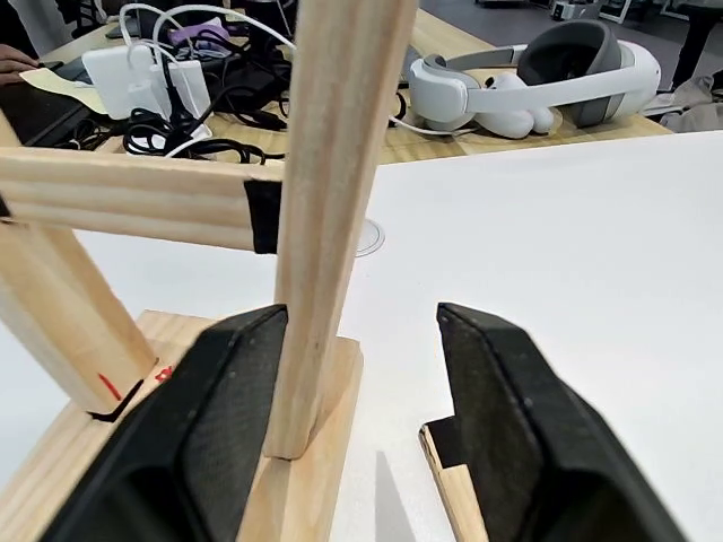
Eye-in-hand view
The picture puts the loose wooden bar at (453, 499) at a depth of 5.9 inches.
The distance between the lens and the surface at (243, 487) is 2.9 inches.
Of the two, the surface at (706, 470) and the surface at (287, 165), the one nearest the camera is the surface at (287, 165).
As far as I can tell, the surface at (607, 351) is 8.2 inches from the camera.
The surface at (689, 442) sits 6.7 inches from the camera.
From where the picture was taken, the surface at (183, 123) is about 16.0 inches away.
Seen from the camera, the surface at (432, 114) lies at a depth of 16.9 inches.
